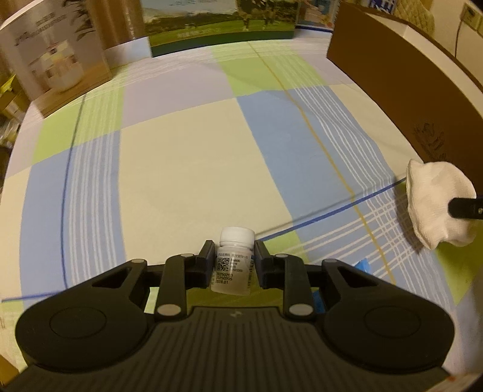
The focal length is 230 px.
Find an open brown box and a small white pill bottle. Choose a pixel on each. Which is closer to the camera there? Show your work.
Open brown box: at (407, 99), depth: about 21.8 cm
Small white pill bottle: at (233, 265), depth: about 13.2 cm
Compare the depths: 13.2 < 21.8
Answer: small white pill bottle
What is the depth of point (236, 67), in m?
0.297
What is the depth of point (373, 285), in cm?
6.8
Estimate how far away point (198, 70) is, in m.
0.292
